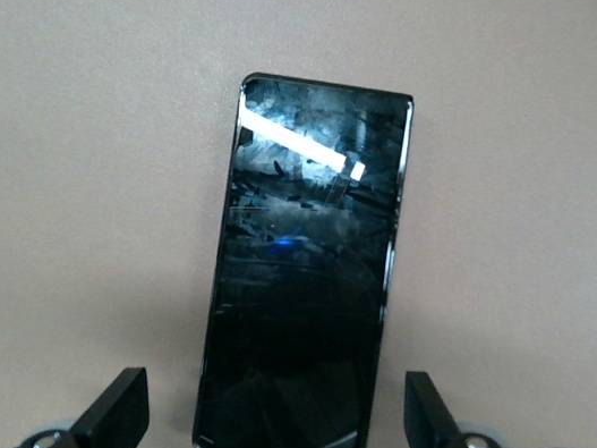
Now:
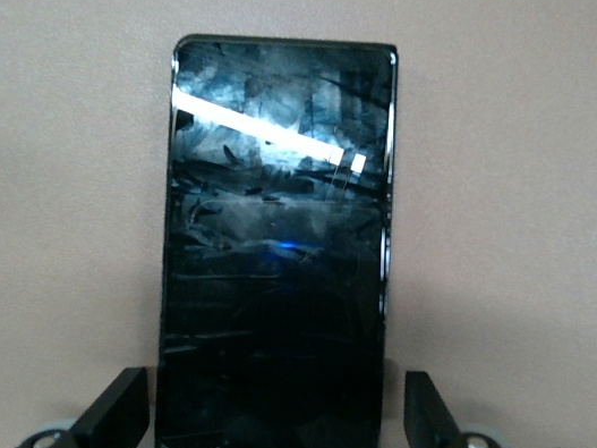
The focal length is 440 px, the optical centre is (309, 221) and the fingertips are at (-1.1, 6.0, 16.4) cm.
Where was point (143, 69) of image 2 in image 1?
[213, 94]
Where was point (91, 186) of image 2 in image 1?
[163, 182]
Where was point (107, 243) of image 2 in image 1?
[171, 227]
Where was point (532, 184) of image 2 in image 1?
[509, 211]
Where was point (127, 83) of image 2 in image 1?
[199, 103]
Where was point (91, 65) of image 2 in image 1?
[172, 86]
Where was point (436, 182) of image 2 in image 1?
[434, 203]
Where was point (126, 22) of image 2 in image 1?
[203, 55]
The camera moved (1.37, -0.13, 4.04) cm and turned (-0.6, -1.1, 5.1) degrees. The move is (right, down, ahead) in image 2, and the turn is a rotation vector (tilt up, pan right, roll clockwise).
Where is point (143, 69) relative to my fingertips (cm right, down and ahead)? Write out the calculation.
Same point in image 1: (213, 94)
Lens distortion: small
Without the rotation = (213, 94) rotated by (0.6, 1.1, -5.1) degrees = (210, 98)
Parallax in x = 210 - 143 = 67 px
Pixels from centre = 210 - 309 = -99 px
Depth = (focal length * move right - pixels from centre * move ahead) / parallax = (440 * 1.37 - (-99) * 4.04) / 67 = (602.8 - (-399.96)) / 67 = 1002.76 / 67 = 15.0 cm
Right of the camera = (x - centre x) * depth / focal length = (143 - 309) * 15.0 / 440 = -5.7 cm
Down from the camera = (y - centre y) * depth / focal length = (69 - 221) * 15.0 / 440 = -5.2 cm
Offset = (right, down, depth) - fingertips = (-5.7, -5.2, 15.0) - (-1.1, 6.0, 16.4) = (-4.6, -11.2, -1.4) cm
Between the fingers? no
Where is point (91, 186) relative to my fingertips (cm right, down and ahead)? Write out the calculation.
Same point in image 1: (163, 182)
Lens distortion: small
Without the rotation = (163, 182) rotated by (0.6, 1.1, -5.1) degrees = (169, 190)
Parallax in x = 169 - 91 = 78 px
Pixels from centre = 169 - 309 = -140 px
Depth = (focal length * move right - pixels from centre * move ahead) / parallax = (440 * 1.37 - (-140) * 4.04) / 78 = (602.8 - (-565.6)) / 78 = 1168.4 / 78 = 15.0 cm
Right of the camera = (x - centre x) * depth / focal length = (91 - 309) * 15.0 / 440 = -7.4 cm
Down from the camera = (y - centre y) * depth / focal length = (186 - 221) * 15.0 / 440 = -1.2 cm
Offset = (right, down, depth) - fingertips = (-7.4, -1.2, 15.0) - (-1.1, 6.0, 16.4) = (-6.3, -7.2, -1.4) cm
Between the fingers? no
